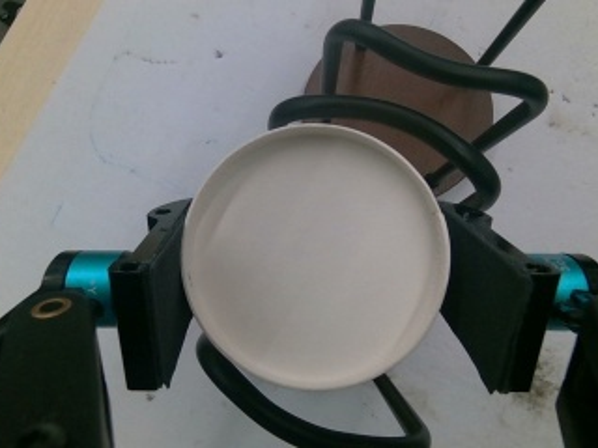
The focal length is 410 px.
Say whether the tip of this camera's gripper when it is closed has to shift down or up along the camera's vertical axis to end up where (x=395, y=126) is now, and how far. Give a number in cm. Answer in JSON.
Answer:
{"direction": "up", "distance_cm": 3.3}

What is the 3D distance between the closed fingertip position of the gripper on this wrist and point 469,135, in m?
0.158

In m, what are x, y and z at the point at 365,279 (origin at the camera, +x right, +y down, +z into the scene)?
(0.012, 0.010, 0.076)

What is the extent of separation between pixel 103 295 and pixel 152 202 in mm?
177

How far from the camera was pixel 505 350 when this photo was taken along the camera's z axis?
0.074 m

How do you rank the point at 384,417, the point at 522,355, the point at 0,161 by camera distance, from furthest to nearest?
the point at 0,161
the point at 384,417
the point at 522,355

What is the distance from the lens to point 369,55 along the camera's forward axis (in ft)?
0.783

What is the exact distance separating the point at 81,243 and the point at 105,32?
14.0 cm

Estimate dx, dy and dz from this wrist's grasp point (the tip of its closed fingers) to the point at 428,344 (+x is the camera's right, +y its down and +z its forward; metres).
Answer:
(0.067, 0.058, 0.110)

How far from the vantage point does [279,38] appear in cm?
25.5

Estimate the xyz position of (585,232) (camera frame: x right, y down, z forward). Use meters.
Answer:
(0.158, 0.005, 0.230)

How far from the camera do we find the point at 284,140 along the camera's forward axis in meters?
0.074

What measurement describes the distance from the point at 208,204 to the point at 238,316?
0.022 m

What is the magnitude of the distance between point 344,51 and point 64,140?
0.183m

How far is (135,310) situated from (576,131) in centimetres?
26.1

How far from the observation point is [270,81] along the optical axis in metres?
0.251

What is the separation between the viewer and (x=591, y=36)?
24.7 cm

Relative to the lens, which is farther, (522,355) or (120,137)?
(120,137)

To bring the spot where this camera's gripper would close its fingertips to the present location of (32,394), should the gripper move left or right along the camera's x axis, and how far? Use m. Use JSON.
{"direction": "left", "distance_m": 0.037}

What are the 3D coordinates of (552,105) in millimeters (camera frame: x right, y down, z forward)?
(147, -69, 242)

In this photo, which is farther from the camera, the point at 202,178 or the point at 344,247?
the point at 202,178

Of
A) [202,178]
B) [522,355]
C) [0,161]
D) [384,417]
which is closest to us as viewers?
[522,355]

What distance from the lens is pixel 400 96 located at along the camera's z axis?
23.4 centimetres

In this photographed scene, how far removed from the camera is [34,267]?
239 mm

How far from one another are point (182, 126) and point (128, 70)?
5.5 centimetres

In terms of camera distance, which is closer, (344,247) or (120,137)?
(344,247)

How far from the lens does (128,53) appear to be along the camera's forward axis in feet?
0.844
